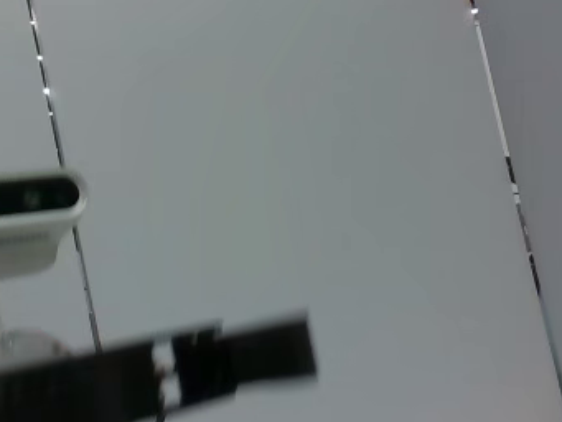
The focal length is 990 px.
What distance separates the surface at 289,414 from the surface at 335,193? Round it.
From the surface at 289,414 to the surface at 335,193 it is 7 in.
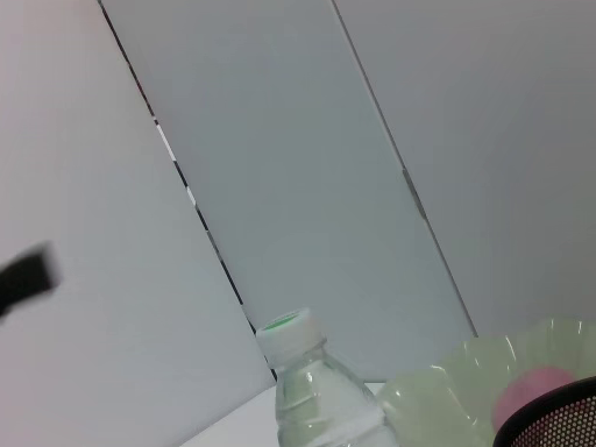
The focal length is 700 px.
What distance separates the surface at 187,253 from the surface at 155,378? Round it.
From the surface at 187,253 to the surface at 155,378 it is 6 in.
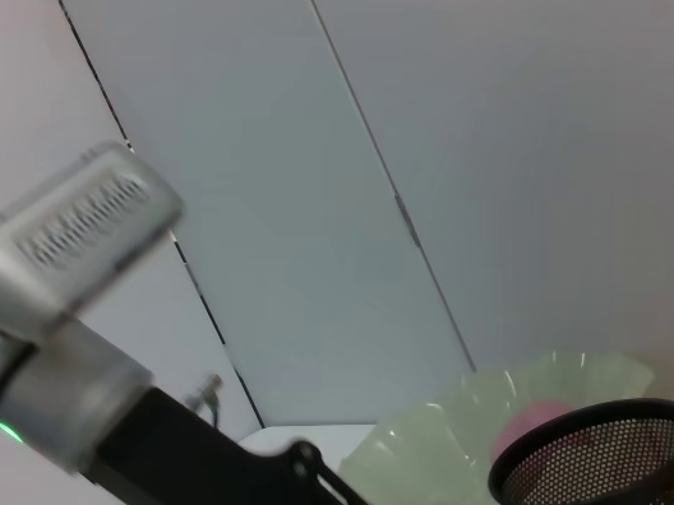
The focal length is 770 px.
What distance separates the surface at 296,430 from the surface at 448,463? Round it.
From the surface at 296,430 to the surface at 448,463 it is 13 in.
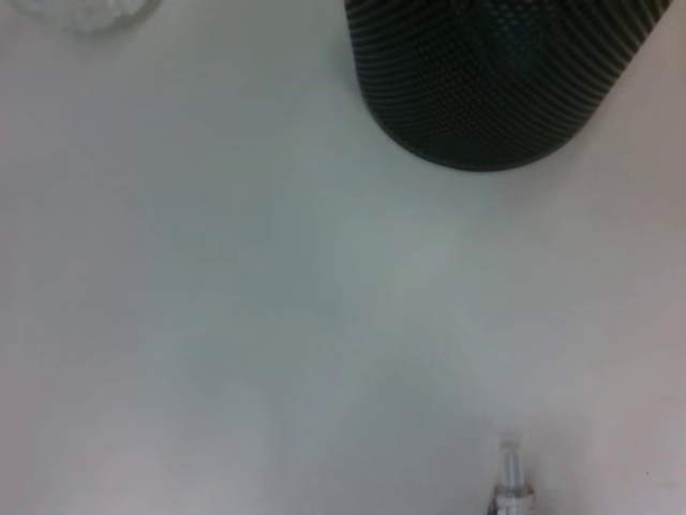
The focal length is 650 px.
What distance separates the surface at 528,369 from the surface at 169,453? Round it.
From the surface at 528,369 to the surface at 169,453 it is 4 in.
